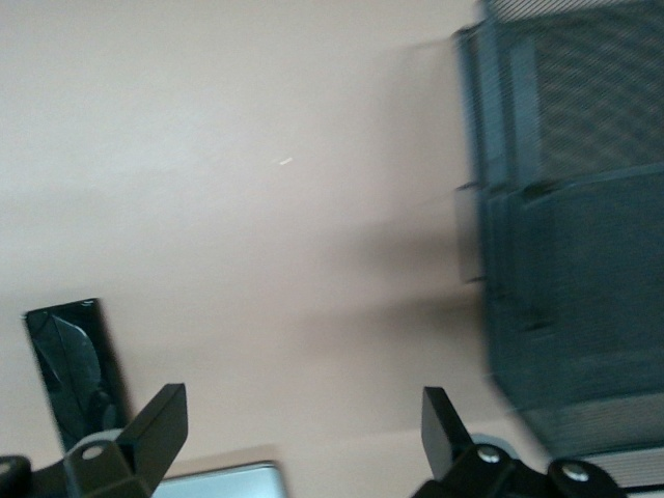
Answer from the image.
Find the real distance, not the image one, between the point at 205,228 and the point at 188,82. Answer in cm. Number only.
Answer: 13.2
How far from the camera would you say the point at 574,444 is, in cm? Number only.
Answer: 28.1
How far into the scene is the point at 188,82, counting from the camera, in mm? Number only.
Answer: 357
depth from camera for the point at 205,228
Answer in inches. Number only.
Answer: 14.9
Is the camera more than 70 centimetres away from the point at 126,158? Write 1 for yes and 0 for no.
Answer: 0
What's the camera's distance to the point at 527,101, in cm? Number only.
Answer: 24.5
